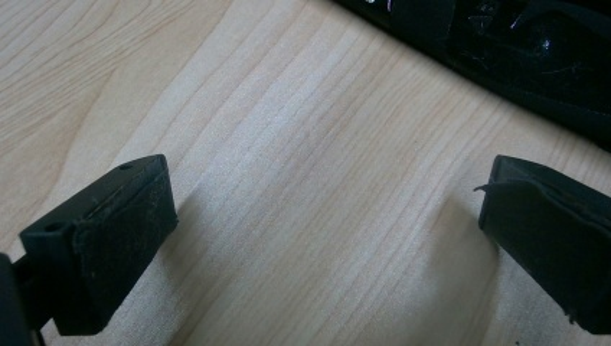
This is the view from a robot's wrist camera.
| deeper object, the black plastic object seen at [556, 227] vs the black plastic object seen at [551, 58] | black plastic object seen at [551, 58] |
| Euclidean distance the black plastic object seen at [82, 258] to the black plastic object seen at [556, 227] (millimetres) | 100 |
